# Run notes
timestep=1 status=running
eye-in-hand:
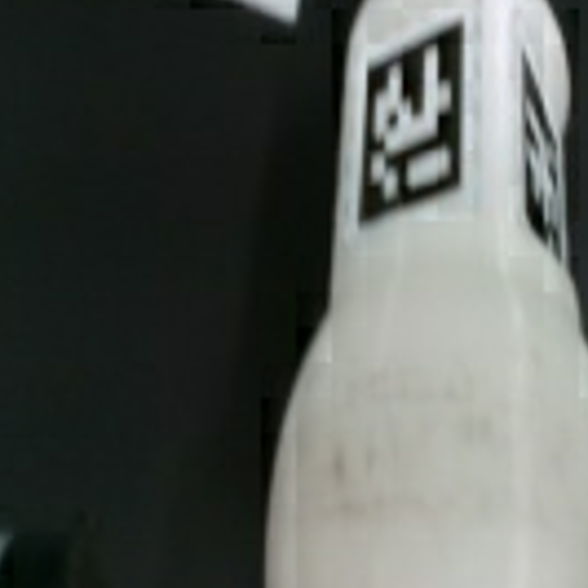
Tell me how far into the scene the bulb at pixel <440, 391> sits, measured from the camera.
Roughly 9.4 cm

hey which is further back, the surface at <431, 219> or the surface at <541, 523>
The surface at <431, 219>

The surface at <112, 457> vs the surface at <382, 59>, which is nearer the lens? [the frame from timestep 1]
The surface at <382, 59>

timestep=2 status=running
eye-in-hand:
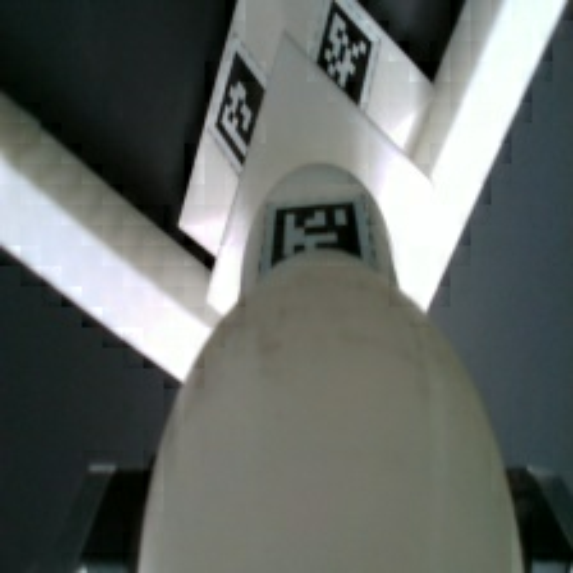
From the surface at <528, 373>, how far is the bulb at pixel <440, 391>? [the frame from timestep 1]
Roughly 1.3 cm

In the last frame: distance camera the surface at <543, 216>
Roughly 20.1 cm

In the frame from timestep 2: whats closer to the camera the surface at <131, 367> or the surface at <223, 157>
The surface at <223, 157>

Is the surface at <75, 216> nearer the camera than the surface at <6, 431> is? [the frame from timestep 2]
Yes

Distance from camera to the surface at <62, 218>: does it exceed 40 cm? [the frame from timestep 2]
No

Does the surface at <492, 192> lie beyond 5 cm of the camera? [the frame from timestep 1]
Yes

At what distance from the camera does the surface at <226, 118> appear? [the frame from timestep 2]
Roughly 17.5 cm

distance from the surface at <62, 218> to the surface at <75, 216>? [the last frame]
Roughly 0.5 cm

